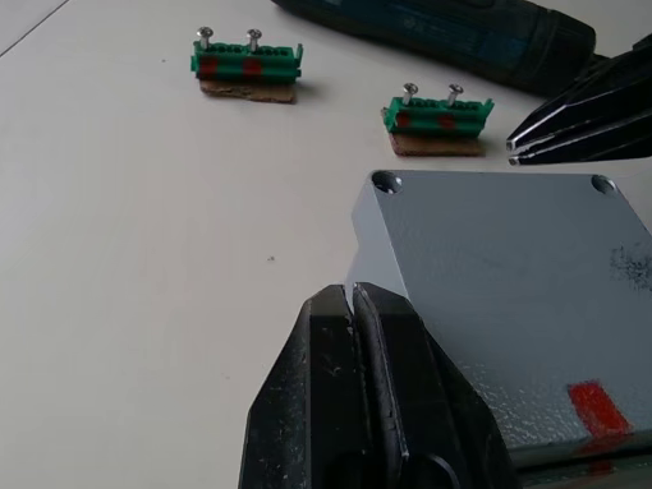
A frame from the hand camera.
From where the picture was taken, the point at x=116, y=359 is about 14.3cm away.
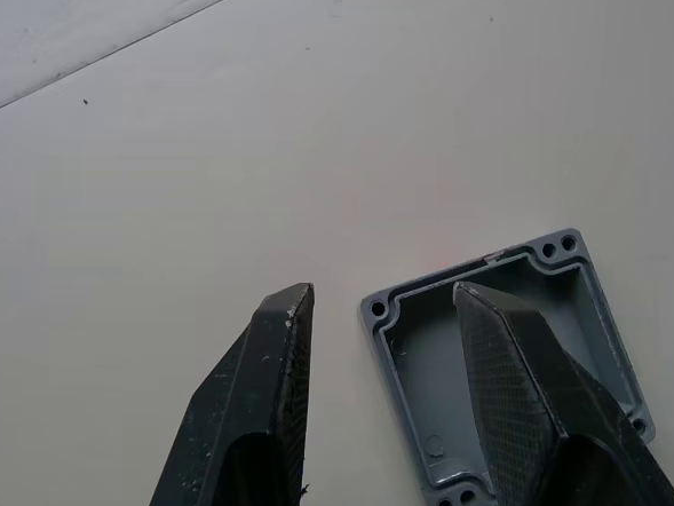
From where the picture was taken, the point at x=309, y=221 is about 14.0cm away.
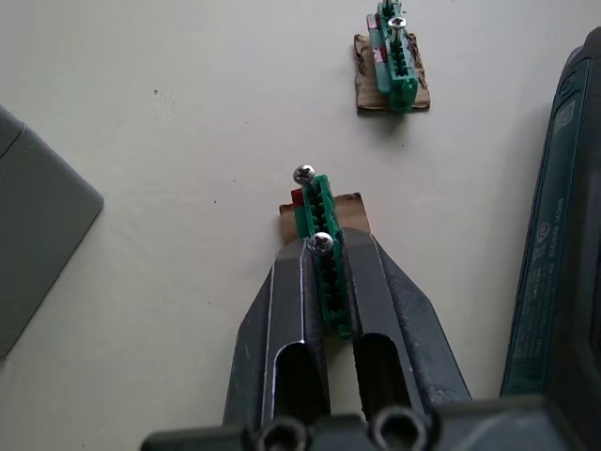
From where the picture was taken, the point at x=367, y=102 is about 14.4cm away.
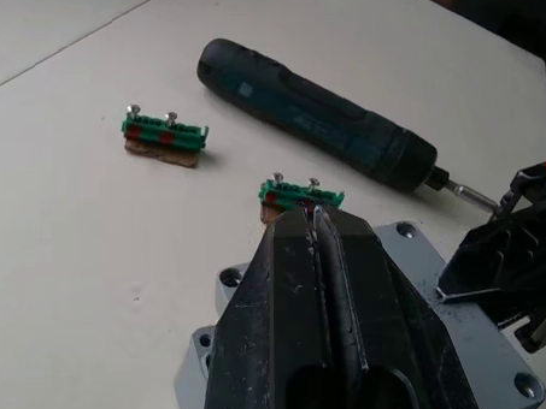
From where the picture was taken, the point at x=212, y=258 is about 24.9cm away.
